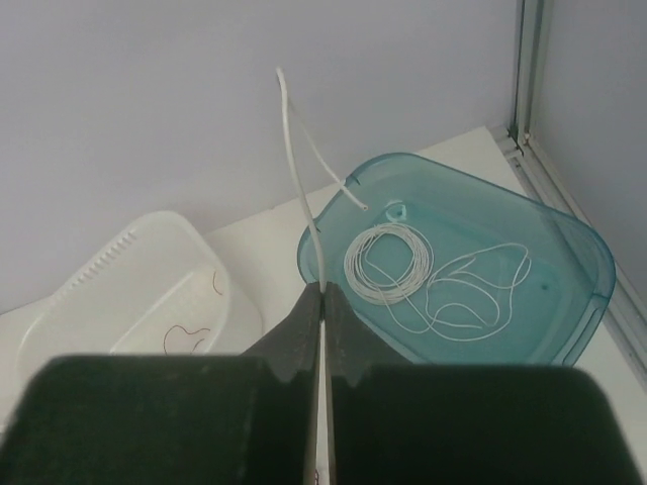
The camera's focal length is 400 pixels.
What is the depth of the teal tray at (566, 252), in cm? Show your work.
True span: about 37.5 cm
Opposite edges: (317, 217), (596, 330)
Span in the image = sqrt((596 - 317)^2 + (330 - 217)^2) = 301 px
Distance = focal length * true span / span in the image = 400 * 37.5 / 301 = 49.8 cm
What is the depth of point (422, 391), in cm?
3.2
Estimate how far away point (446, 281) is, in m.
0.563
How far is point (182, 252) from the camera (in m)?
0.678
